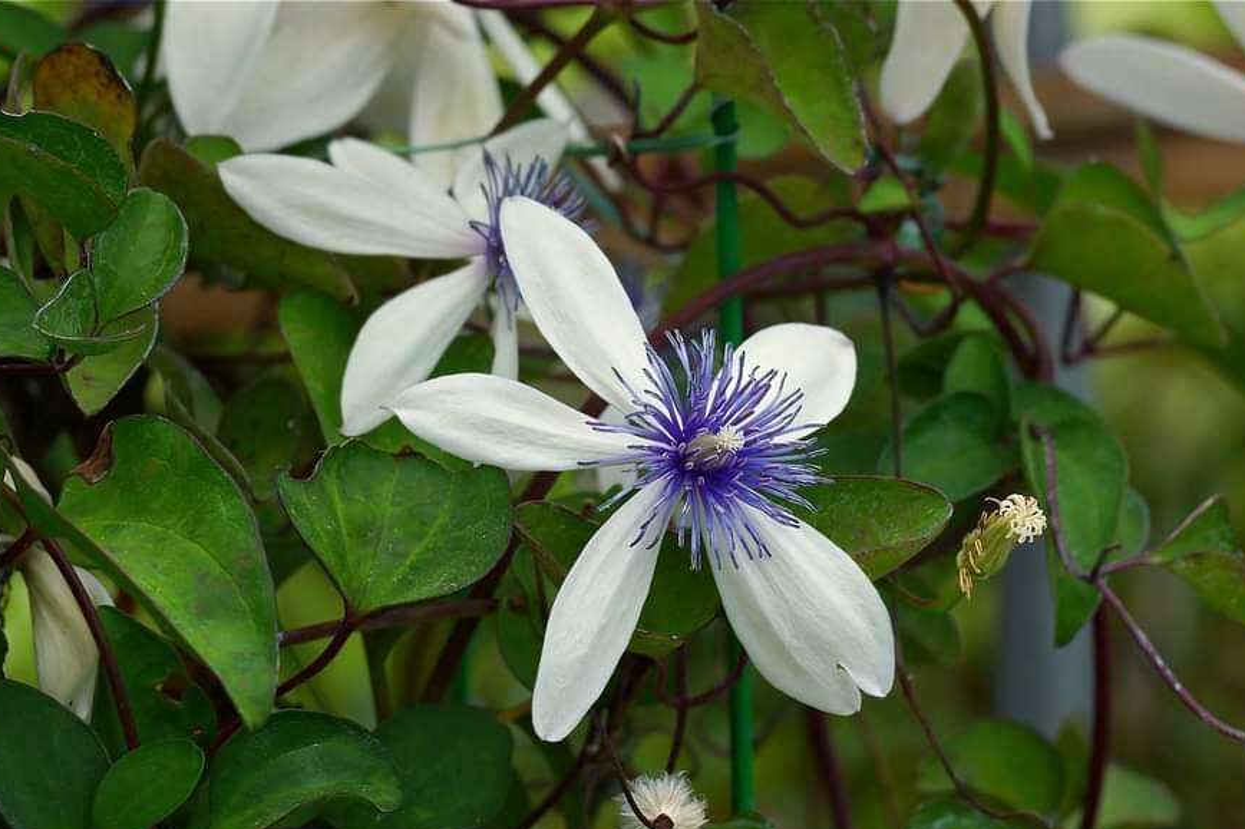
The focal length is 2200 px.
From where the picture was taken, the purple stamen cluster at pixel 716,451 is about 302 mm away.
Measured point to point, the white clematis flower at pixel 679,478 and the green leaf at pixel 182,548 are 68 mm apart.
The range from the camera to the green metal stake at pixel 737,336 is 365 mm.
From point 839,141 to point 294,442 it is 101 mm.
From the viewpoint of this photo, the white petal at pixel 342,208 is 335 mm away.
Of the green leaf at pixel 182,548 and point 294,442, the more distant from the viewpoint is point 294,442.
